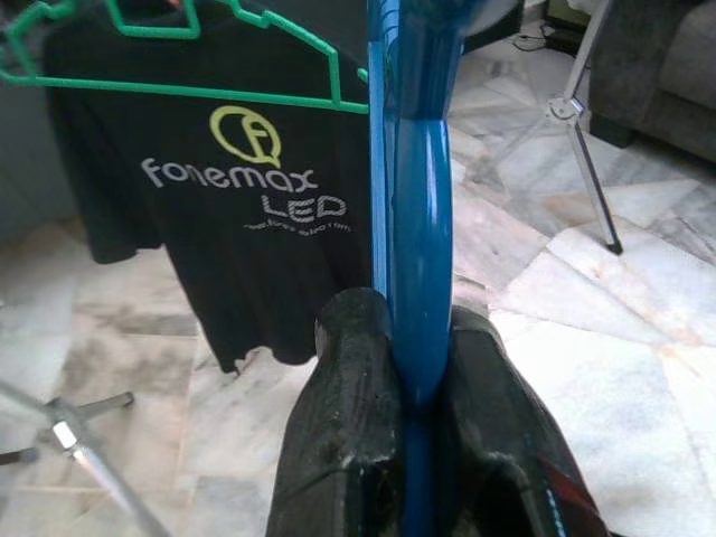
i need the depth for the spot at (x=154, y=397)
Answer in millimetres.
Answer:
Maybe 940 millimetres.
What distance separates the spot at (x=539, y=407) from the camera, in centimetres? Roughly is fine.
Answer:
Close to 6 centimetres.
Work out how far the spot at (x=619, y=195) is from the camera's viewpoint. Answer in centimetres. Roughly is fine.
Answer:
124 centimetres from the camera.
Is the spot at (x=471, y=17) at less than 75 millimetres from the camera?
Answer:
yes
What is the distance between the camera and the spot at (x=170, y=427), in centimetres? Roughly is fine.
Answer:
89 centimetres or so.
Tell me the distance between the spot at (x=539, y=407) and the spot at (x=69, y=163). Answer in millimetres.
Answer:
Just about 545 millimetres.
